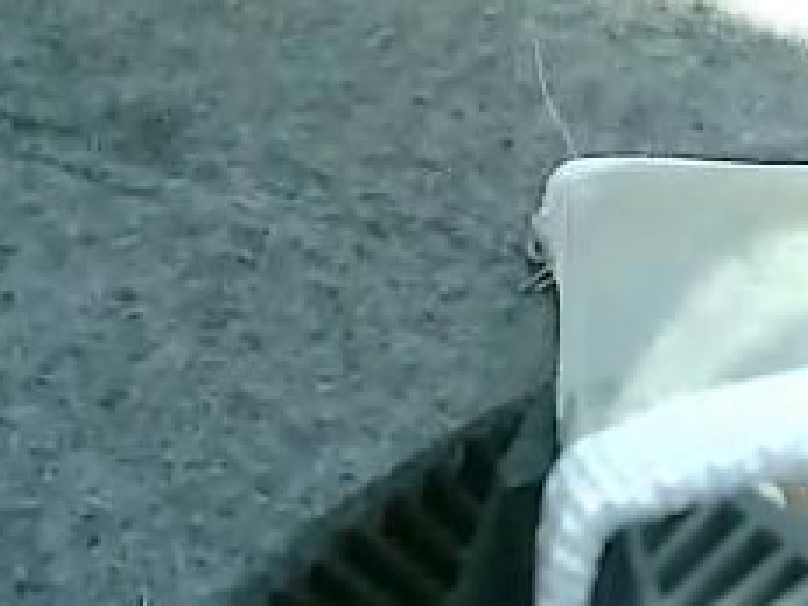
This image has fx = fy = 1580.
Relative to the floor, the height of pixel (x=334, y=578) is eighteen centimetres.
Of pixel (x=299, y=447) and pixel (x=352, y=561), pixel (x=352, y=561) is higher.
